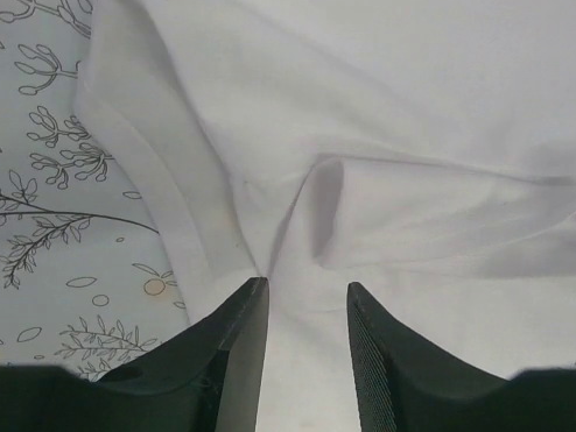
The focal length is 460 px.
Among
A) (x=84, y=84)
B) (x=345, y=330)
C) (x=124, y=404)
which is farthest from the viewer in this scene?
(x=345, y=330)

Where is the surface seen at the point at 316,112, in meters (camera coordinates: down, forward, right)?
(-0.042, 0.189, 0.012)

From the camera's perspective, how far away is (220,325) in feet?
0.331

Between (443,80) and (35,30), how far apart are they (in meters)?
0.157

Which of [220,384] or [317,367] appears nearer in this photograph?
[220,384]

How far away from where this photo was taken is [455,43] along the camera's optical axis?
0.194 metres

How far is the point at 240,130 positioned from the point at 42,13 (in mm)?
76

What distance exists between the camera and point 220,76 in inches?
6.91

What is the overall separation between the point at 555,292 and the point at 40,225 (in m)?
0.269

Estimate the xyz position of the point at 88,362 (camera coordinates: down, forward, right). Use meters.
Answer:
(0.065, 0.203, -0.088)

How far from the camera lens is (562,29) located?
20.3cm

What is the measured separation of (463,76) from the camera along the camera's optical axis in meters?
0.200

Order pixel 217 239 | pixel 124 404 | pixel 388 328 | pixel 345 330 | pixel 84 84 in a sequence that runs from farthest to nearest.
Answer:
pixel 345 330
pixel 217 239
pixel 84 84
pixel 388 328
pixel 124 404

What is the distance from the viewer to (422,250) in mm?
225

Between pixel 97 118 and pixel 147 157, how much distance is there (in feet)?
0.073

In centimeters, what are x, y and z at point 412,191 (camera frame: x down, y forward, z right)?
(-1.1, 21.1, 5.8)

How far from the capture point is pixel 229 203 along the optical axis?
0.635ft

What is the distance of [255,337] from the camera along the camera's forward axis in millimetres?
116

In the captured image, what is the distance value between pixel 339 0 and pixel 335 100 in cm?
3.7

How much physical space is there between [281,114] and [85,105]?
7.2 cm

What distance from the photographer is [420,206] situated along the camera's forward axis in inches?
8.49

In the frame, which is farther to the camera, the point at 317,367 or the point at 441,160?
the point at 317,367
